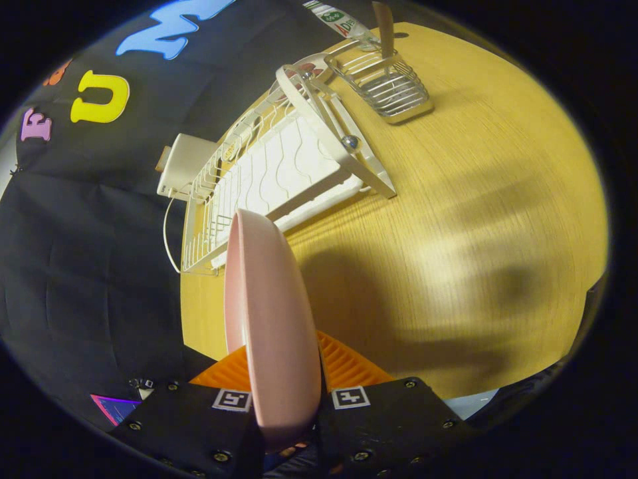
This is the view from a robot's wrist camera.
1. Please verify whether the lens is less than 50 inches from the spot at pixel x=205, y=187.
Yes
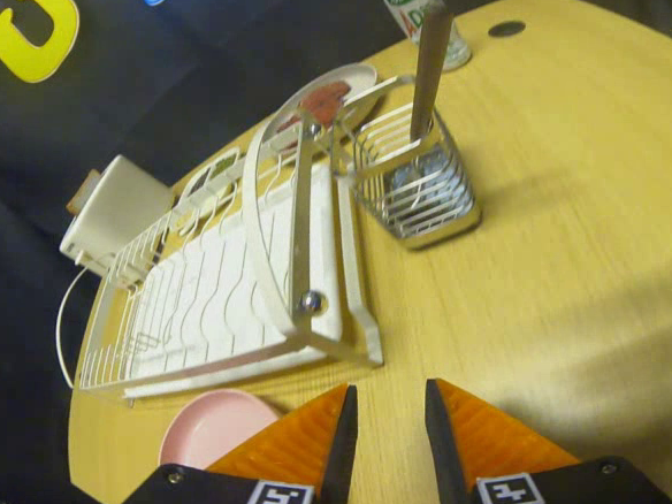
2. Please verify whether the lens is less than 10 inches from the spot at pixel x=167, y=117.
No
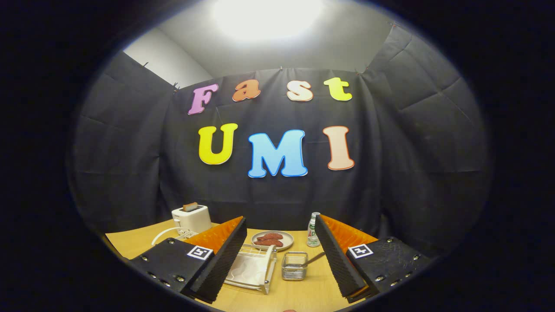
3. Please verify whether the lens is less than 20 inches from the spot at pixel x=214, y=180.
No
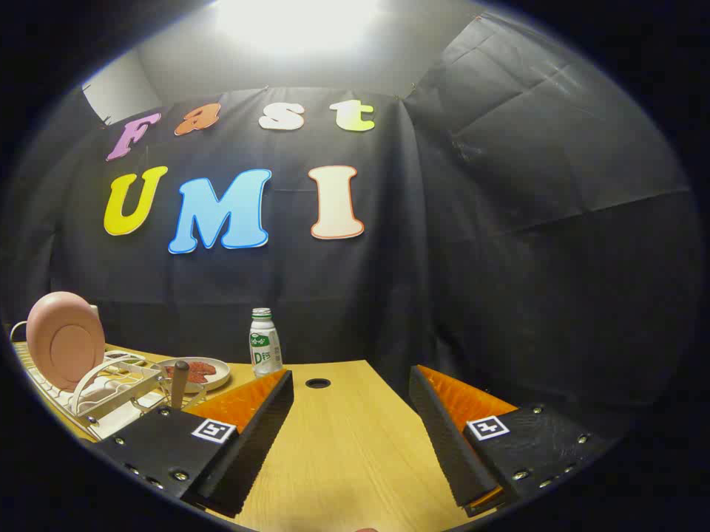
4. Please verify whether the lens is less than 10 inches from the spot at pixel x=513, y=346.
No
